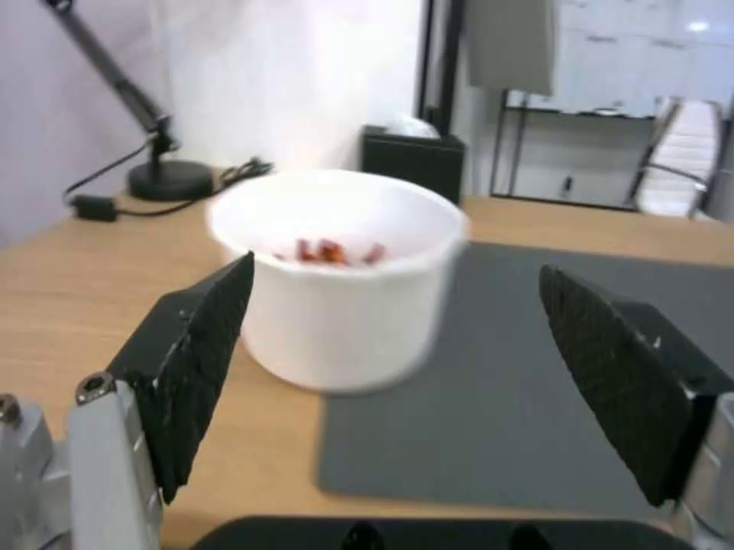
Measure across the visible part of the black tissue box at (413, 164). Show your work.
Real size ~ 19.0 cm
Opposite edges: (360, 158), (461, 170)
Apparent size = sqrt((461 - 360)**2 + (170 - 158)**2) = 102 px
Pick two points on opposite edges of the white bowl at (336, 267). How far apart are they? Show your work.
Real size ~ 22.3 cm
Opposite edges: (336, 170), (336, 391)
Apparent size = 391 - 170 = 221 px
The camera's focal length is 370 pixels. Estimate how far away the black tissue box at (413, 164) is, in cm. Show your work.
Depth = focal length * real size / apparent size = 370 * 19.0 / 102 = 68.9 cm
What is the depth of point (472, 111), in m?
2.948
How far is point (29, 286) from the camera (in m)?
0.402
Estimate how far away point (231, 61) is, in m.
0.769
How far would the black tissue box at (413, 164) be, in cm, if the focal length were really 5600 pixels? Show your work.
Depth = focal length * real size / apparent size = 5600 * 19.0 / 102 = 1043.1 cm
